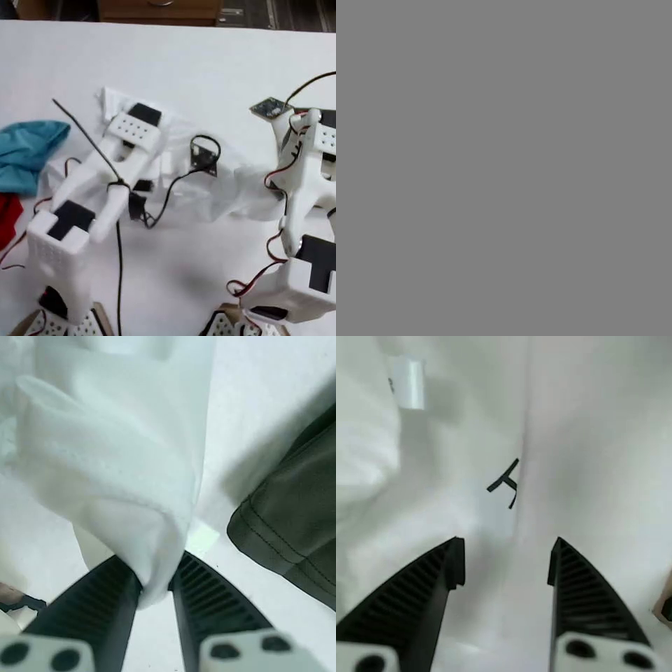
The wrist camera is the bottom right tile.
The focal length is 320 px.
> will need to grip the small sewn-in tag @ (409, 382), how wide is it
0.013 m
